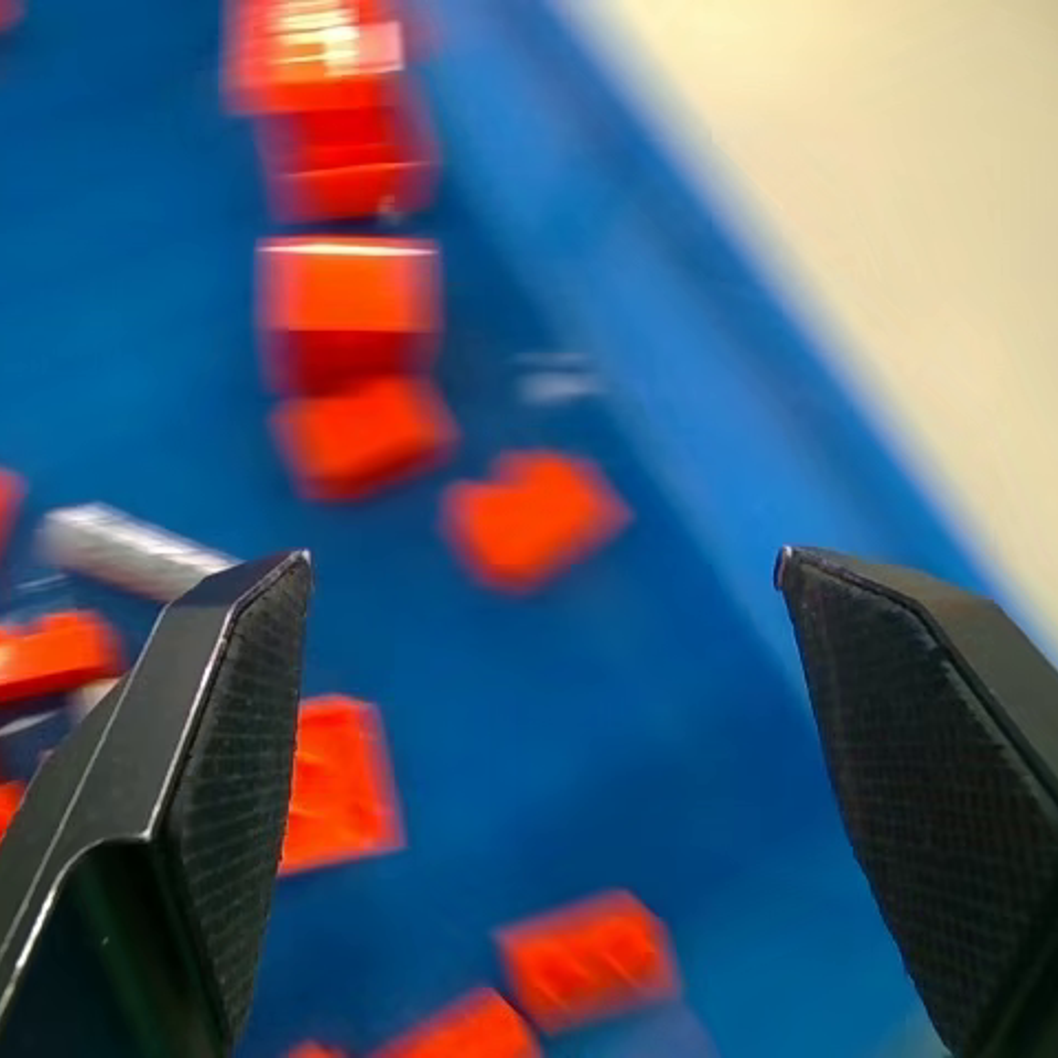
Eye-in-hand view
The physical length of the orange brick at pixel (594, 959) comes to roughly 30 mm.
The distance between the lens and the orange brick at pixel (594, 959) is 160 mm.
